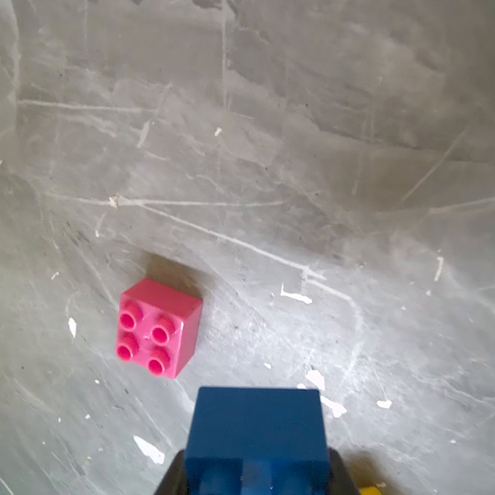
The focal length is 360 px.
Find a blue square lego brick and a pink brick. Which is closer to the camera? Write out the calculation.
Blue square lego brick: at (255, 455), depth ≈ 7.4 cm
Pink brick: at (160, 314), depth ≈ 15.6 cm
Compare the depths: 7.4 < 15.6
Closer to the camera: blue square lego brick
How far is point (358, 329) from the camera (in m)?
0.153
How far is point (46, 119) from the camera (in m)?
0.165
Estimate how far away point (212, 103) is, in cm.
14.2
